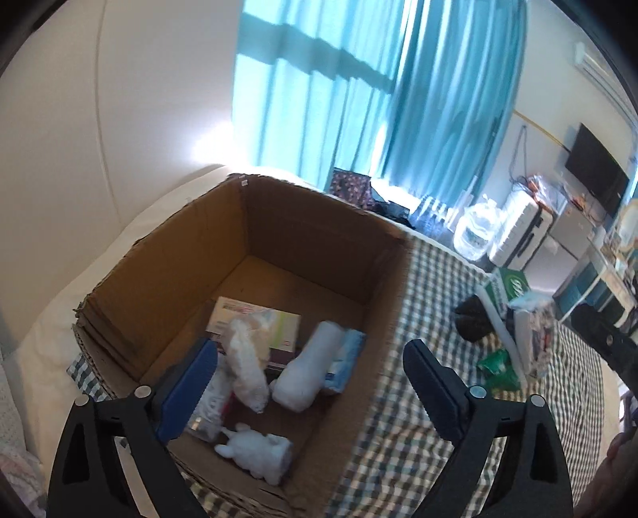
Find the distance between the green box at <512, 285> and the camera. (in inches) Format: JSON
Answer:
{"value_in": 11.9}
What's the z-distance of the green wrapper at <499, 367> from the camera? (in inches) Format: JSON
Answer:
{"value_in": 9.9}
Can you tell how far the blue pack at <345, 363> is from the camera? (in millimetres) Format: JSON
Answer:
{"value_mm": 245}
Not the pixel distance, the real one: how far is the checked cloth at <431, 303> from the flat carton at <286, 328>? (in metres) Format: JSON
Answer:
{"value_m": 0.239}
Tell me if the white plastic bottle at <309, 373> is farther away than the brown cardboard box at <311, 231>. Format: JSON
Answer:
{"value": false}
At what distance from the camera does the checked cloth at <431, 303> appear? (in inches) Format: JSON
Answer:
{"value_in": 14.2}
